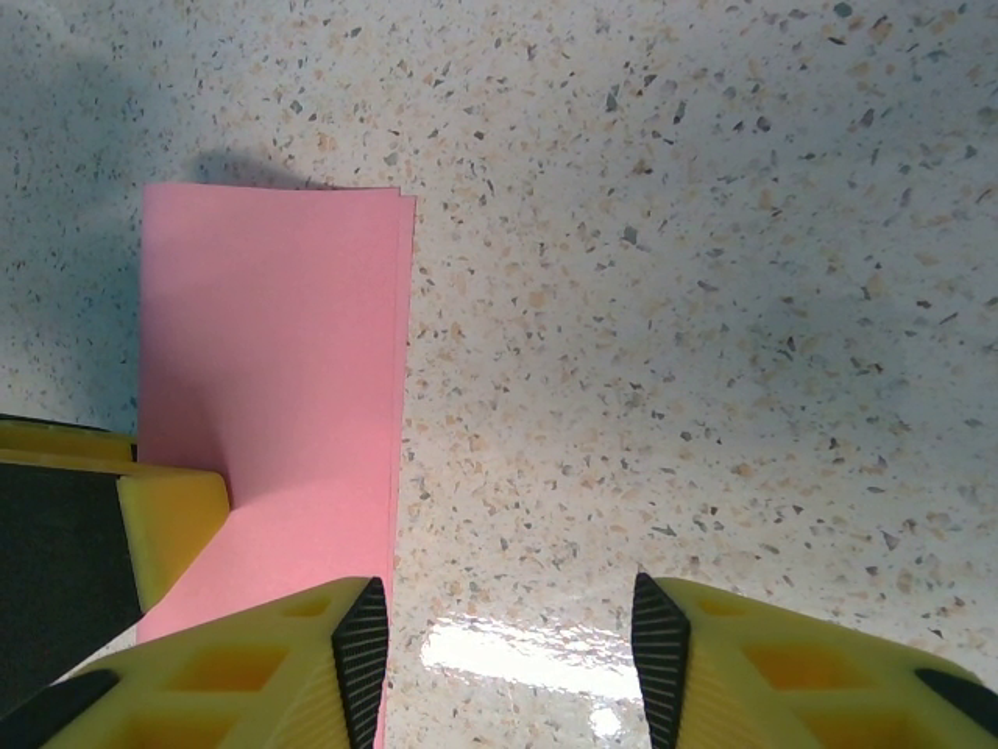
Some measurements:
### Q: lateral offset of the pink sheet seen at (275, 289) from the end effector's fingertips.
70 millimeters left.

### Wrist camera view: which way, up or down, to aim the gripper at the pink sheet seen at (275, 289)?
Up.

### what's the forward distance to the pink sheet seen at (275, 289) from the fingertips along the approach axis
Roughly 109 millimeters.

